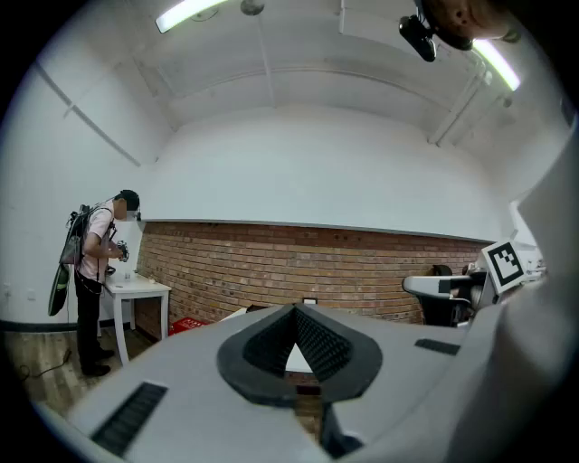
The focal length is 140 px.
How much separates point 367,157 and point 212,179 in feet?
4.841

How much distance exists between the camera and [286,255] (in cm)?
105.7

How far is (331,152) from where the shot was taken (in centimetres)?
111.4

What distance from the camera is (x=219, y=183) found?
1131 mm

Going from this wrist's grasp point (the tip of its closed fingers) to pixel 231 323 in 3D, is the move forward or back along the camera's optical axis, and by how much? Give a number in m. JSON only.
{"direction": "back", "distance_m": 0.035}

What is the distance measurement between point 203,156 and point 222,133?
15.68 inches

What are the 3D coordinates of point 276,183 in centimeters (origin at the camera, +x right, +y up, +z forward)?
(-12.2, 40.7, 107.3)

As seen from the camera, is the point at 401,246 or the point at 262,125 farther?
the point at 262,125

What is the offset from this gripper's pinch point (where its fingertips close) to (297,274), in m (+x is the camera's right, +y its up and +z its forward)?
(0.037, -0.264, 0.902)

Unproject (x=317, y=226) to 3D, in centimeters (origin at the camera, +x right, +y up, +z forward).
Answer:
(19.6, 4.7, 99.3)

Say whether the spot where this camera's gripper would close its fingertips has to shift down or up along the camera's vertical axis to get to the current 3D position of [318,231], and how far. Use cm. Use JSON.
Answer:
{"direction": "up", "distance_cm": 6.8}

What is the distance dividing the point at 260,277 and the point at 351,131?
1.664 m

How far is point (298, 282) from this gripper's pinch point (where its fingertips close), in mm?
943

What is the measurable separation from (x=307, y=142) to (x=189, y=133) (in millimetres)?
1760

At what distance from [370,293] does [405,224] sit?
61.9cm

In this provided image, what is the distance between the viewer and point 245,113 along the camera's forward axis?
1422 millimetres

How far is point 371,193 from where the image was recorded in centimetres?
98.6

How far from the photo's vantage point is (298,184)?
1054 millimetres

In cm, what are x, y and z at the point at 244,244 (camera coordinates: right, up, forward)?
(-38.9, -9.9, 110.5)

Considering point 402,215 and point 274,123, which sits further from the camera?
point 274,123

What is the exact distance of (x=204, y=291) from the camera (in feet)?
3.315

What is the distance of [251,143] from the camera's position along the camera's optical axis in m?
1.233

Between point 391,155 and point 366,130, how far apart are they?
400mm

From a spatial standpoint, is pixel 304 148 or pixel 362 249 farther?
pixel 304 148

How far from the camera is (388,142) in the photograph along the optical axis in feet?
3.623
